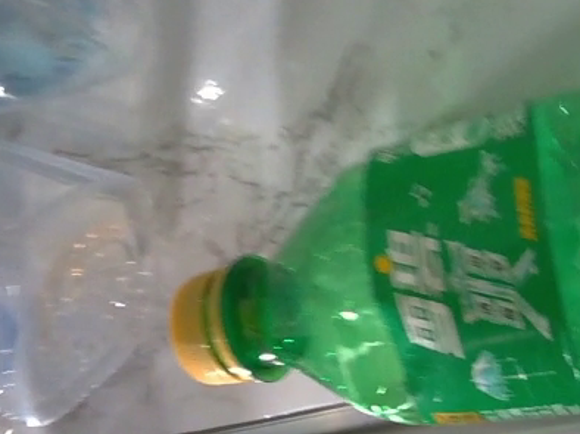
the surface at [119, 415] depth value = 23.0 cm
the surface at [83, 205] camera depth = 15.6 cm
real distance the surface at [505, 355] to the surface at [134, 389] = 16.5 cm
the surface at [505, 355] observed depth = 9.0 cm
